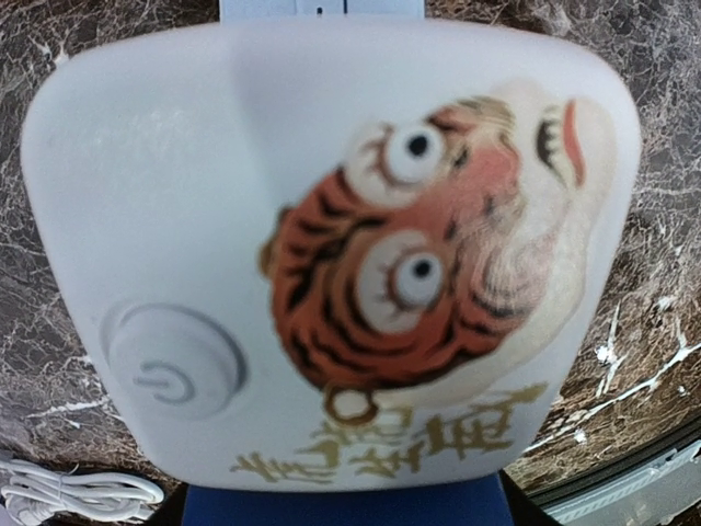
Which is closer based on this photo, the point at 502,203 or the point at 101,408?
the point at 502,203

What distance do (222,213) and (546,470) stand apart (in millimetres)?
286

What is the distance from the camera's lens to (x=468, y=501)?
0.054 m

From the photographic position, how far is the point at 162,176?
0.085 feet

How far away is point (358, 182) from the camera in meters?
0.027

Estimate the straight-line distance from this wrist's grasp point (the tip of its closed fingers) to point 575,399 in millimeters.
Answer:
154

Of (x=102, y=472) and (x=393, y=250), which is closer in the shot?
(x=393, y=250)

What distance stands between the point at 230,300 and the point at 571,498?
372mm

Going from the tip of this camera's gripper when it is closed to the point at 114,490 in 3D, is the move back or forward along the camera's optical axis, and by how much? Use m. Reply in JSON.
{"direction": "forward", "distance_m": 0.092}

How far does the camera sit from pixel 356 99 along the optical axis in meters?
0.024

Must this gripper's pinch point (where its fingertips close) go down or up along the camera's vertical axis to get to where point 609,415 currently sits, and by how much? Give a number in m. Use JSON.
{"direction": "down", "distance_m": 0.045}

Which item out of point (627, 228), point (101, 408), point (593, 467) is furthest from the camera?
point (593, 467)

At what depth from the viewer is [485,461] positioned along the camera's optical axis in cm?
4.1

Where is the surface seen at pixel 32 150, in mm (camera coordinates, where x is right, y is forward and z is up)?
(-27, 24, 10)

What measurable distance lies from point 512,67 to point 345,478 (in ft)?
0.156

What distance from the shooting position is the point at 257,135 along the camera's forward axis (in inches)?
0.98

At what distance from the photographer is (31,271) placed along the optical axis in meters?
0.123

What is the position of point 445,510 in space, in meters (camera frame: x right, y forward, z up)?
(0.018, 0.053, -0.042)

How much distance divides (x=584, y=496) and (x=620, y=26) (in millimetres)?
361

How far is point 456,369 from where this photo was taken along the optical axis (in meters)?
0.034

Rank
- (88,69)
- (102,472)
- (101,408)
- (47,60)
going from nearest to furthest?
1. (88,69)
2. (47,60)
3. (101,408)
4. (102,472)

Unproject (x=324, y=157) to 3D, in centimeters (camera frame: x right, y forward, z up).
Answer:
(-0.1, 2.6, 0.8)

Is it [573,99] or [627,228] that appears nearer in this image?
[573,99]

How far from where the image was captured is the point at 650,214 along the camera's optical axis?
119 millimetres

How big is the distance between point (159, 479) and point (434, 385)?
0.811ft

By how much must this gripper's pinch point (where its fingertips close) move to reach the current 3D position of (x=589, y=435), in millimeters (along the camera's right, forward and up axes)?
(165, 104, -61)
